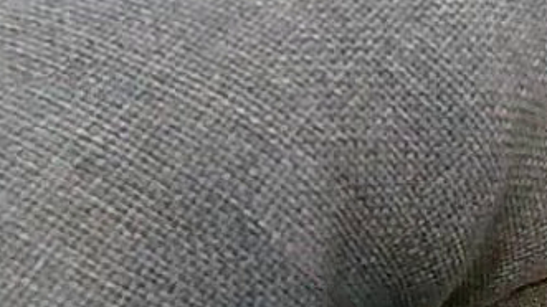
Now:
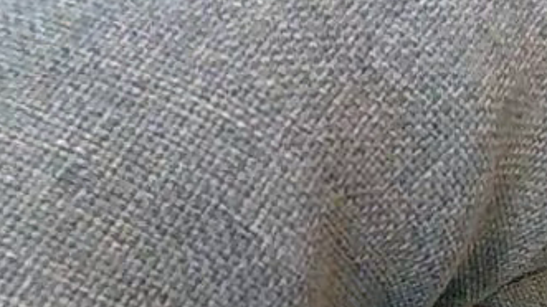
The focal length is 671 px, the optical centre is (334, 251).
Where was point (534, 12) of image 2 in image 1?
moved
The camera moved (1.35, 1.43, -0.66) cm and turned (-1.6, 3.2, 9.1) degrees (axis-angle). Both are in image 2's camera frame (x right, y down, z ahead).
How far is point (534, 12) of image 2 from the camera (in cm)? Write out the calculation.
Same point in image 1: it moved, so can't triangulate
Depth by eye ≈ 7.2 cm
